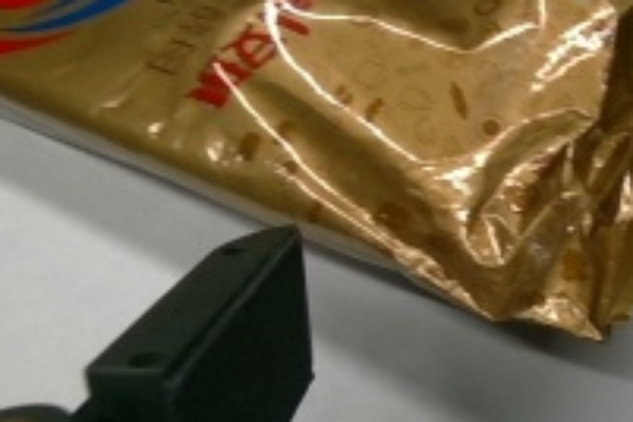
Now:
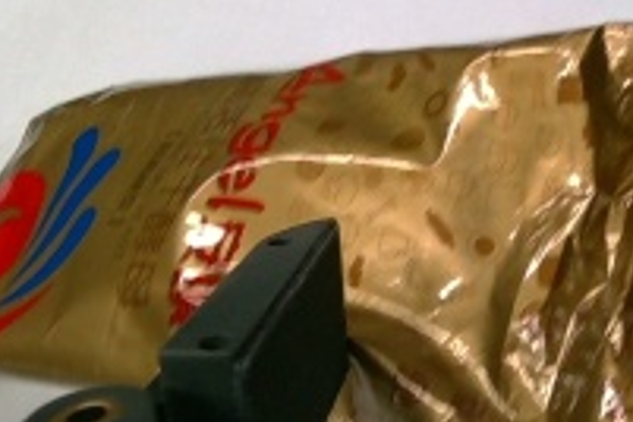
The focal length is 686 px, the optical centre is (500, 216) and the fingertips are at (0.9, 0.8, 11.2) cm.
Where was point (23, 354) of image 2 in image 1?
[24, 80]
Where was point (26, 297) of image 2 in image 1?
[46, 32]
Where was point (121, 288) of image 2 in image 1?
[152, 54]
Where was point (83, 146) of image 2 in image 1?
out of view
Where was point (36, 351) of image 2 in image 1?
[38, 81]
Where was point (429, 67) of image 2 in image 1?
out of view
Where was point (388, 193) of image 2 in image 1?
[424, 59]
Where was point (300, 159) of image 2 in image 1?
[354, 9]
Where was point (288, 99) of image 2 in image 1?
out of view
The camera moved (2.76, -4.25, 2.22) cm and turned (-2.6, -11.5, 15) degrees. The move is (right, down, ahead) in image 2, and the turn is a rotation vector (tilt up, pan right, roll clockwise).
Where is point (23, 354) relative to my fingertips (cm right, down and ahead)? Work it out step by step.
Match in image 1: (24, 80)
Lens distortion: small
With the camera's turn undone = (24, 80) rotated by (2.6, 11.5, -15) degrees = (182, 163)
Disparity in y = 163 − 354 = -191 px
Pixels from centre = 163 − 216 = -53 px
Depth = (focal length × move down − pixels from centre × move ahead) ÷ disparity = (686 × (-4.25) − (-53) × 2.22) ÷ (-191) = (-2915.5 − (-117.66)) ÷ (-191) = -2797.84 ÷ (-191) = 14.6 cm
Right of the camera = (x − centre x) × depth ÷ focal length = (23 − 500) × 14.6 ÷ 686 = -10.2 cm
Down from the camera = (y − centre y) × depth ÷ focal length = (354 − 216) × 14.6 ÷ 686 = 2.9 cm
From the fingertips = (right, down, depth) − fingertips = (-10.2, 2.9, 14.6) − (0.9, 0.8, 11.2) = (-11.1, 2.1, 3.4) cm
Between the fingers? no
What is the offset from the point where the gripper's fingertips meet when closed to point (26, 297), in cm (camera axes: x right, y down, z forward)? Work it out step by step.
Match in image 1: (46, 32)
Lens distortion: small
With the camera's turn undone = (46, 32) rotated by (2.6, 11.5, -15) degrees = (187, 116)
Disparity in y = 116 − 297 = -181 px
Pixels from centre = 116 − 216 = -100 px
Depth = (focal length × move down − pixels from centre × move ahead) ÷ disparity = (686 × (-4.25) − (-100) × 2.22) ÷ (-181) = (-2915.5 − (-222)) ÷ (-181) = -2693.5 ÷ (-181) = 14.9 cm
Right of the camera = (x − centre x) × depth ÷ focal length = (26 − 500) × 14.9 ÷ 686 = -10.3 cm
Down from the camera = (y − centre y) × depth ÷ focal length = (297 − 216) × 14.9 ÷ 686 = 1.8 cm
From the fingertips = (right, down, depth) − fingertips = (-10.3, 1.8, 14.9) − (0.9, 0.8, 11.2) = (-11.2, 1.0, 3.7) cm
Between the fingers? no
